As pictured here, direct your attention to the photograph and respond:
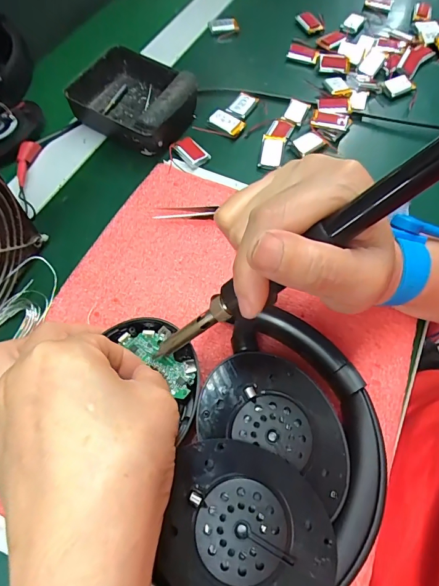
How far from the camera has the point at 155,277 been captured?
26.7 centimetres

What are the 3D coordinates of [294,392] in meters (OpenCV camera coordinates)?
(0.041, 0.054, 0.207)

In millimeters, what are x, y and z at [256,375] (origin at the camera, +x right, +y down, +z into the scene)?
(21, 46, 210)

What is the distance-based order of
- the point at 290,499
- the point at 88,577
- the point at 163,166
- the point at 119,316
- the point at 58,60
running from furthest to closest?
the point at 58,60
the point at 163,166
the point at 119,316
the point at 290,499
the point at 88,577

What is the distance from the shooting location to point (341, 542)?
17.4cm

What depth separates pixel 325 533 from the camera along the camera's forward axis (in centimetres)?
17.4

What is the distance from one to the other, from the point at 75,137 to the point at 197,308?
203 mm

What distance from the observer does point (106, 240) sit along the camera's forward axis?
0.913 ft

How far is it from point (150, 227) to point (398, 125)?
258 mm

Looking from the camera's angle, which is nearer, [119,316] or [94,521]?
[94,521]

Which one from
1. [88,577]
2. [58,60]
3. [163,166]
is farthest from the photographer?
[58,60]

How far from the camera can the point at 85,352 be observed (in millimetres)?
151

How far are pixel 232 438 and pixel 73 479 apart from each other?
91mm

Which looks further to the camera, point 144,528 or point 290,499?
point 290,499

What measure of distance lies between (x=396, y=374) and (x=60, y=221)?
0.26 m

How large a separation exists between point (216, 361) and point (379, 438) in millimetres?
101

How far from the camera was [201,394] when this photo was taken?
0.20 metres

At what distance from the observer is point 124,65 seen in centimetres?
35.7

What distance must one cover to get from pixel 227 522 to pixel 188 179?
0.24 metres

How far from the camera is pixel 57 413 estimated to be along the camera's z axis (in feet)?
0.43

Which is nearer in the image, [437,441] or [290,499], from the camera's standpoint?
[290,499]

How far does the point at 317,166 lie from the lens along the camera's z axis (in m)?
0.17

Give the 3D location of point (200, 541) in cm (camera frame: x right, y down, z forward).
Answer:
(-0.8, 11.1, 16.8)
